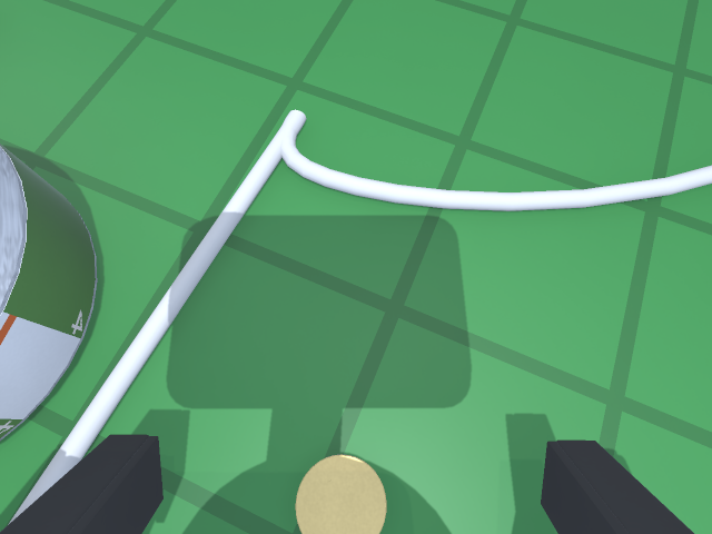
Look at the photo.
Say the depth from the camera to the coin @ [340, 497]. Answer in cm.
That's 9.5 centimetres.
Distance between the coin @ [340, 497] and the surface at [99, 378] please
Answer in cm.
roughly 6.6 centimetres
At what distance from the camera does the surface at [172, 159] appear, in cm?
The camera is 13.0 centimetres from the surface at [172, 159].
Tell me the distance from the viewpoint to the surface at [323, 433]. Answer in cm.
Roughly 10.1 centimetres.
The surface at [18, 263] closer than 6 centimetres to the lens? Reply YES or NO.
NO
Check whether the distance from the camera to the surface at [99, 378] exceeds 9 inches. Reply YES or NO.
NO
